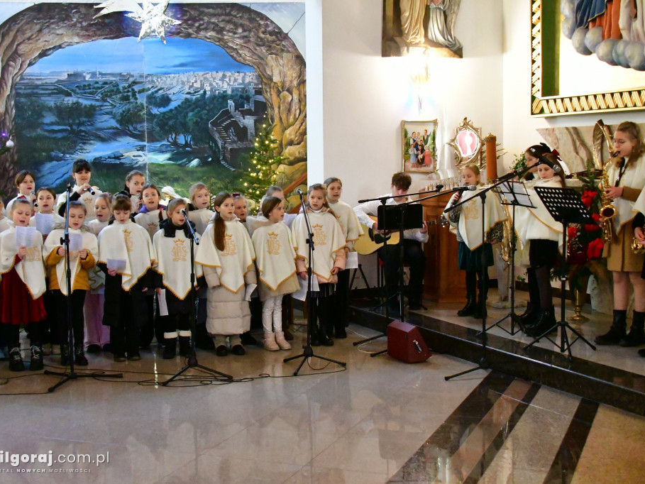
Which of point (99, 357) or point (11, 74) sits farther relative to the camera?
point (11, 74)

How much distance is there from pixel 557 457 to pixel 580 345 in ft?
6.70

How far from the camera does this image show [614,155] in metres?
5.97

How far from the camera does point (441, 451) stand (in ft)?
13.6

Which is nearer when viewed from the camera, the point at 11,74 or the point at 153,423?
the point at 153,423

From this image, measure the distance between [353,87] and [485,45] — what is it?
1.92 meters

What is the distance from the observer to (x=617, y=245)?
586 centimetres

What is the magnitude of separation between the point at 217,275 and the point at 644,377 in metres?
3.54

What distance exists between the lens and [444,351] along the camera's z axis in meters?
6.41

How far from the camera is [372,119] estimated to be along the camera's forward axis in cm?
858

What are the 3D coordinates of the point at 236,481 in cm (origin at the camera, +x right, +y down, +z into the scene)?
(-46, 129, 375)

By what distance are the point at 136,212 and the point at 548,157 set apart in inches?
156

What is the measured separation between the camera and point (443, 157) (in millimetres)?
8932

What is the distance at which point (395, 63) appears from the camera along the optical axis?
8.64 meters

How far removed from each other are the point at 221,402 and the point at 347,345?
6.41 ft

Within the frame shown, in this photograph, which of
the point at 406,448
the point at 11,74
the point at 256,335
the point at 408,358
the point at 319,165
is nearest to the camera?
the point at 406,448

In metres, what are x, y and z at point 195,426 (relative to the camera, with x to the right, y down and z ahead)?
(-0.83, 1.21, 4.55)

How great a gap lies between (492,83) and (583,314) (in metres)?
3.43

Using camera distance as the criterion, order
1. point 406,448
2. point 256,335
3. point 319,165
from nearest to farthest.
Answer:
1. point 406,448
2. point 256,335
3. point 319,165

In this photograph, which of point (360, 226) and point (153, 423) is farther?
point (360, 226)

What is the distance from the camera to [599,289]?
7237 mm

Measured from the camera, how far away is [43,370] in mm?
5940

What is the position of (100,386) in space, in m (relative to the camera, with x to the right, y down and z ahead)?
(-1.75, 1.13, 5.46)
